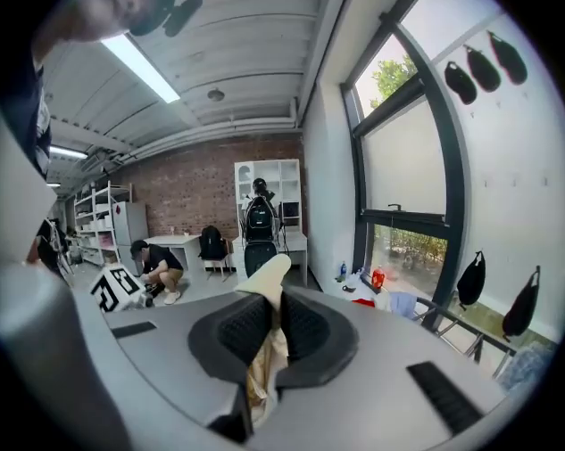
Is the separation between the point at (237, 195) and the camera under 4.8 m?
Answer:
yes
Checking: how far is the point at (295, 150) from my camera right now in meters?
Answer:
2.20 m
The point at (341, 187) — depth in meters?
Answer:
1.24 m
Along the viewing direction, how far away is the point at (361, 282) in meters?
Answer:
1.22 m
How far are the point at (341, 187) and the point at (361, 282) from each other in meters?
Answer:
0.98 m
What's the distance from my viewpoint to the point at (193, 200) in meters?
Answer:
2.24 m
